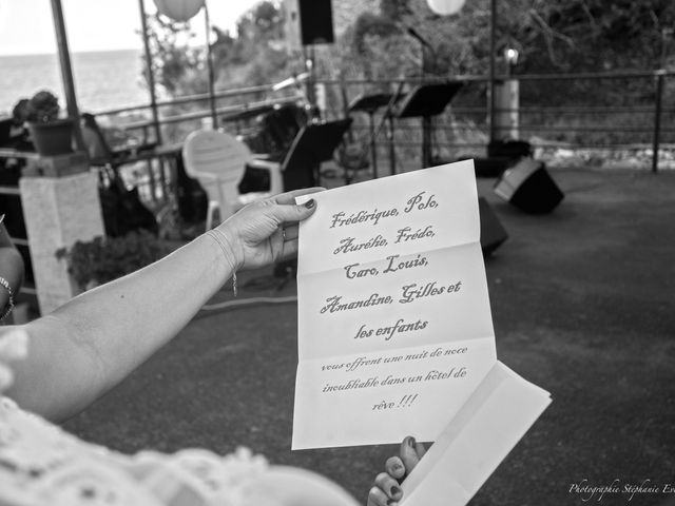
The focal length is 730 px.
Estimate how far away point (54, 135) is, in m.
4.20
